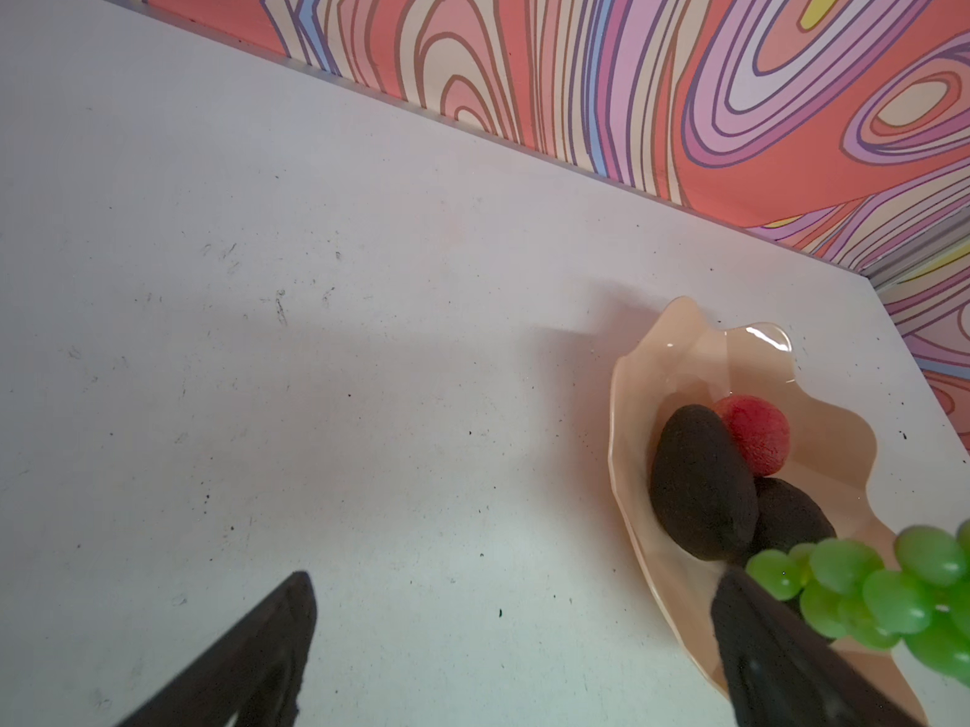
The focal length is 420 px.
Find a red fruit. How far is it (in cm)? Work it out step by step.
Location: (757, 433)
Endpoints: (736, 444), (783, 414)
Span in the image = √((783 - 736)² + (444 - 414)²) = 56 px
Physical span ≈ 3.9 cm
Distance from the camera = focal length × physical span / span in the image = 420 × 3.9 / 56 = 29.2 cm
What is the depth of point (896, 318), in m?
0.69
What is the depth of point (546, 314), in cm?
32.8
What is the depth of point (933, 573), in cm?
13.6
